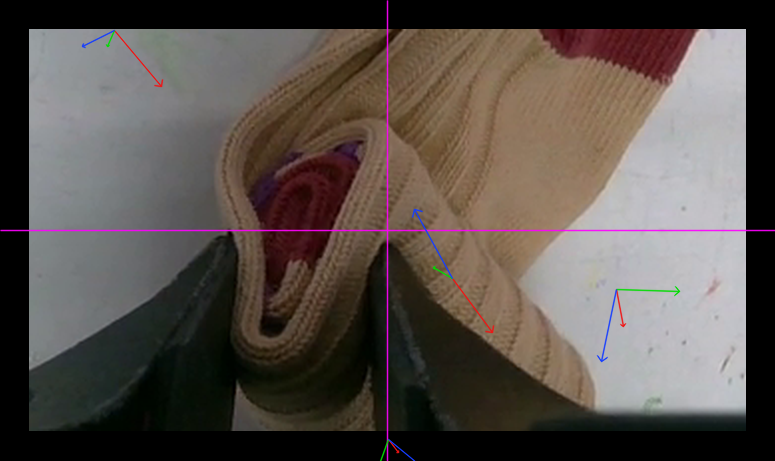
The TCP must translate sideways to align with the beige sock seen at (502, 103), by 4 centimetres to the right.
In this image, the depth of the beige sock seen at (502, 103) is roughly 17 centimetres.
